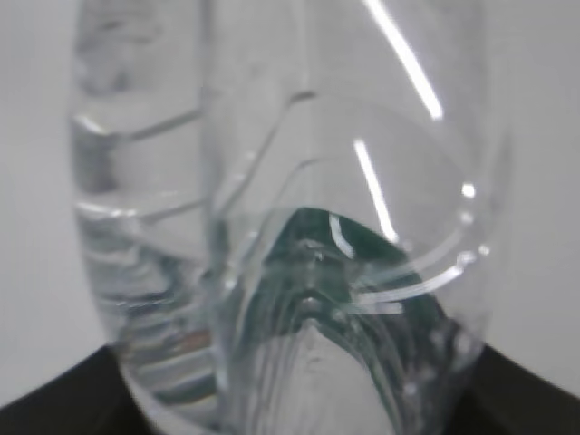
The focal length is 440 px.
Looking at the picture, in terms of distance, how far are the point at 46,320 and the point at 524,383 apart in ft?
1.46

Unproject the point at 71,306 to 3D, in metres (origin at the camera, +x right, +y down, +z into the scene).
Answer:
(-0.223, 0.106, 0.453)

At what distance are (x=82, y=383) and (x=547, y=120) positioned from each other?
34.0 cm

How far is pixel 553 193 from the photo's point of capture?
12.39 inches

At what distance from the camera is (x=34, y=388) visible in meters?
0.41

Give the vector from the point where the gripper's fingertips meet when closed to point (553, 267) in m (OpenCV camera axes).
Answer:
(0.182, 0.021, 0.190)

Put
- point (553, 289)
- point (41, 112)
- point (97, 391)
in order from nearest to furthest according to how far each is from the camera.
1. point (97, 391)
2. point (553, 289)
3. point (41, 112)

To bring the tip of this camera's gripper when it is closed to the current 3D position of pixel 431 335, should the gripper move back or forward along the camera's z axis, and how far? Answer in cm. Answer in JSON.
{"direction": "back", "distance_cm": 3.4}

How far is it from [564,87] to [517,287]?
0.14 meters

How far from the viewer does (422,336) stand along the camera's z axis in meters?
0.09

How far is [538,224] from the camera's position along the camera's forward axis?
1.045 feet

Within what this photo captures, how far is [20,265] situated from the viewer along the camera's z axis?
1.250ft

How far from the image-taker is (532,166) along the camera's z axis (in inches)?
12.76

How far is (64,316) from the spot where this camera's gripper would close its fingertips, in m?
0.40

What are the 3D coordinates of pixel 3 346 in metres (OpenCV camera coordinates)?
(-0.238, 0.119, 0.368)

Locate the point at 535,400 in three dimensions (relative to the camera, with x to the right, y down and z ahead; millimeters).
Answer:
(36, 29, 66)

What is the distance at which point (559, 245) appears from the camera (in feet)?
1.02

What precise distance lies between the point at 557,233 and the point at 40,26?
0.44 m

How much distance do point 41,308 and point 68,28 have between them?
10.24 inches

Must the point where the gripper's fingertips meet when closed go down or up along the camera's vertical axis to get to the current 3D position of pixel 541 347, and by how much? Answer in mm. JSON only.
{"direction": "down", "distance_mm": 76}

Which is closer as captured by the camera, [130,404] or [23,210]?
[130,404]

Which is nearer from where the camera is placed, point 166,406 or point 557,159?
point 166,406

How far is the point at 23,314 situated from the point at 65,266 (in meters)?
0.06

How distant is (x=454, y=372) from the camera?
0.255ft

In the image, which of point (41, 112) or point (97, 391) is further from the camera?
point (41, 112)

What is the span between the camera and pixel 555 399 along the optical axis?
0.07m

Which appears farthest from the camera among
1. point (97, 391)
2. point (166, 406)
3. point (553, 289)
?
point (553, 289)
